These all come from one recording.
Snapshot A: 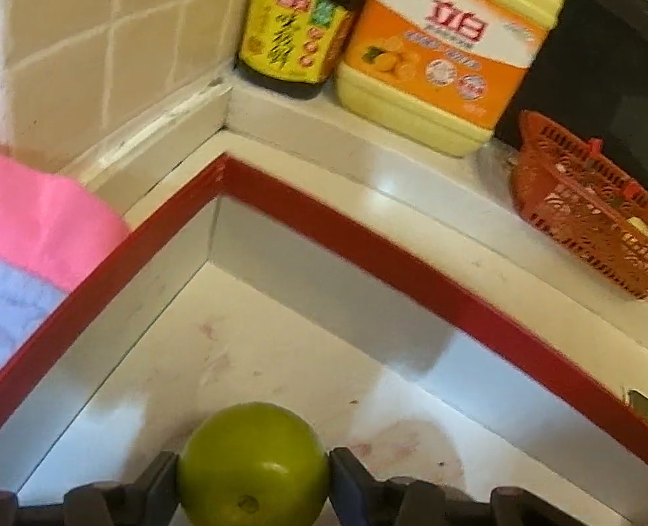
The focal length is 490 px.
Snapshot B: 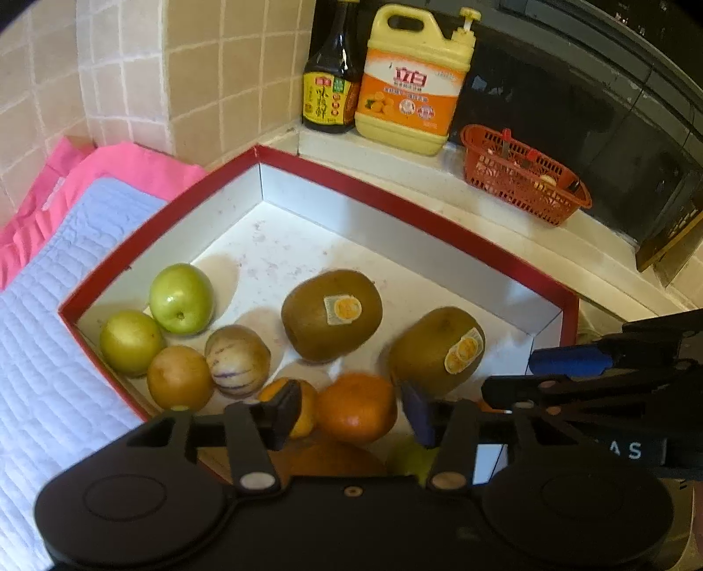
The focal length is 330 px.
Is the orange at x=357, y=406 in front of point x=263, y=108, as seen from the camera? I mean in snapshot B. Yes
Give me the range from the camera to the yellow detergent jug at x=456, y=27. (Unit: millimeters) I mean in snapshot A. 346 millimeters
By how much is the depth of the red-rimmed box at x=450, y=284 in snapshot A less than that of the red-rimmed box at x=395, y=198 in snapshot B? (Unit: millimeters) 49 millimeters
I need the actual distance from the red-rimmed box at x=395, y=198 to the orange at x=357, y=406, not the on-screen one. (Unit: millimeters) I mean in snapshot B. 164 millimeters
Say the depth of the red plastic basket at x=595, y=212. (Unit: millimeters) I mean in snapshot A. 360 millimeters
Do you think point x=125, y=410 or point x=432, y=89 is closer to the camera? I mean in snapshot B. Point x=125, y=410
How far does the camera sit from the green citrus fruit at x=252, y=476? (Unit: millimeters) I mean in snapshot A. 122 millimeters
